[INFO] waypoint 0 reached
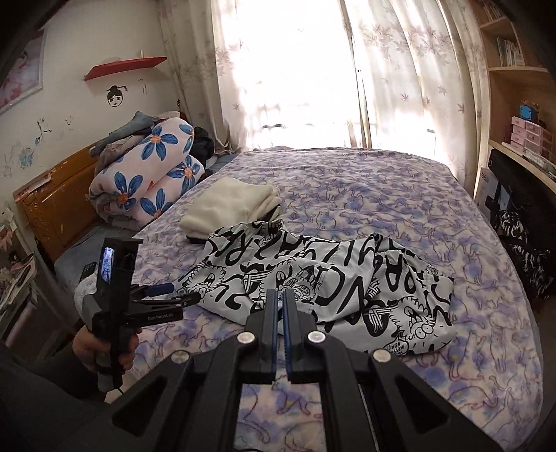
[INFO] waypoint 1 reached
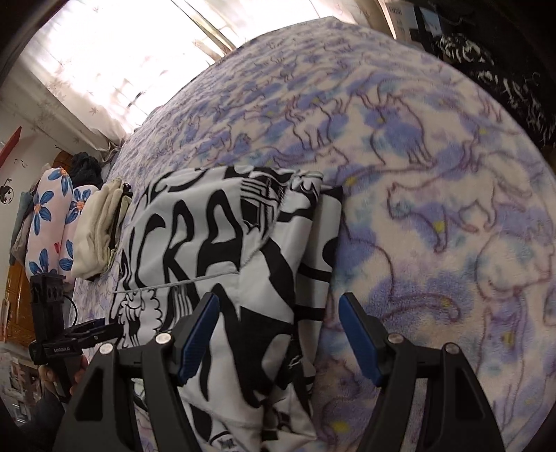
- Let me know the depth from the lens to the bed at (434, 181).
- approx. 14.9 cm
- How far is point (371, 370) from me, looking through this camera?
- approx. 6.4 cm
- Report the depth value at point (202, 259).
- approx. 17.2 cm
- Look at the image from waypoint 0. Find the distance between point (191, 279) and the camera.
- approx. 51.1 cm
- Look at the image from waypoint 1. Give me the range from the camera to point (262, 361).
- approx. 11.4 cm
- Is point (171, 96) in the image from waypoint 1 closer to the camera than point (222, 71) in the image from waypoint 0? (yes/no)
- yes
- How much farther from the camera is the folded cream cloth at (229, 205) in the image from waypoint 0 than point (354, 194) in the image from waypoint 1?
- 52.7 cm
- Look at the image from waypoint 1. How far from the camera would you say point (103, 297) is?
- approx. 39.4 cm
